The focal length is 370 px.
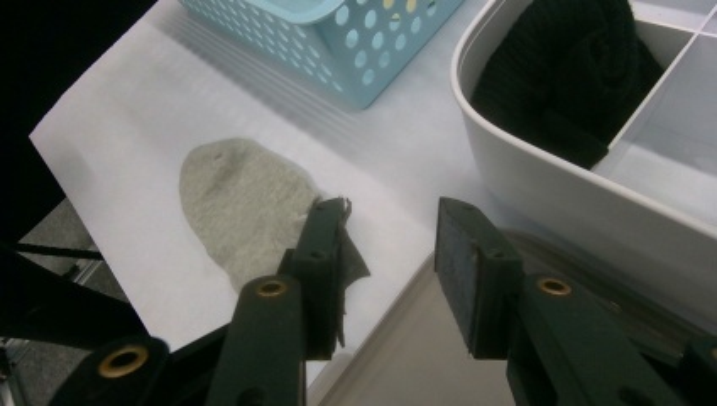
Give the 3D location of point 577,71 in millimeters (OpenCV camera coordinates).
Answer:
(79, -47, 130)

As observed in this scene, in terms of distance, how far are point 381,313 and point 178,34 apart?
0.335 meters

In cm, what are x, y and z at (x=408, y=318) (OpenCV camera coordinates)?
(2.4, 5.5, 17.5)

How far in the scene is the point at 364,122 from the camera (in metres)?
0.236

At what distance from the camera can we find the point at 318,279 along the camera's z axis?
74 millimetres

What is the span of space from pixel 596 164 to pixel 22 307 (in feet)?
1.533

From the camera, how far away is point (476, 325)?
0.075 metres

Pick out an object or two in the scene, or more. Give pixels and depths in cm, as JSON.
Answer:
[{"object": "black sock", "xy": [565, 76], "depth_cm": 13.6}, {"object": "white divided tray", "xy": [543, 193], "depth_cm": 13.3}, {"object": "shiny metal tray", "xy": [406, 374], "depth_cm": 16.6}]

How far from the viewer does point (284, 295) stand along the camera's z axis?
0.224 ft

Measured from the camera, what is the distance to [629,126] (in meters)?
0.127

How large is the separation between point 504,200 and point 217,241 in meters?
0.175

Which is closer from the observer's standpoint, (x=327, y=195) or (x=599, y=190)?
(x=599, y=190)

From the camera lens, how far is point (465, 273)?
79 mm

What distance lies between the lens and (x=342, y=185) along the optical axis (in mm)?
223

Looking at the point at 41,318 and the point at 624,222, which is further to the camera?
the point at 41,318

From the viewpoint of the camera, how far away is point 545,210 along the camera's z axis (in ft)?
0.484

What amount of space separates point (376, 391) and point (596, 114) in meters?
0.144
